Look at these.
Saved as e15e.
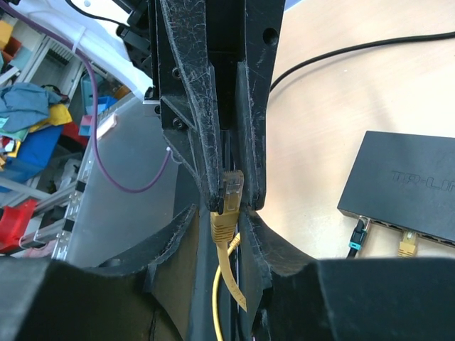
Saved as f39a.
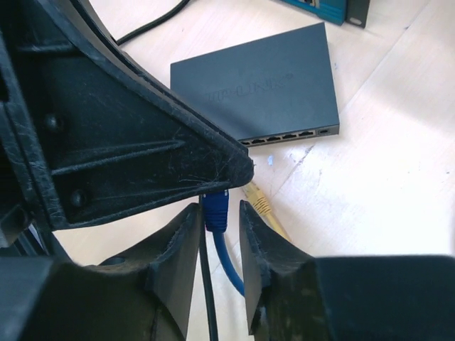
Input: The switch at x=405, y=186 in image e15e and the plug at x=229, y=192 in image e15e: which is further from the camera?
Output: The switch.
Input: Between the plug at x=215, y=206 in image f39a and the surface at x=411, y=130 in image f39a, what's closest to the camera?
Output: The plug at x=215, y=206 in image f39a.
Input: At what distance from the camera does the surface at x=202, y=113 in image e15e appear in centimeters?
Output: 12.1cm.
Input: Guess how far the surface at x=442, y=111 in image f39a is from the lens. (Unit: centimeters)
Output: 22.4cm.
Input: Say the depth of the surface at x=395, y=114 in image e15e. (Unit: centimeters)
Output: 33.7cm.
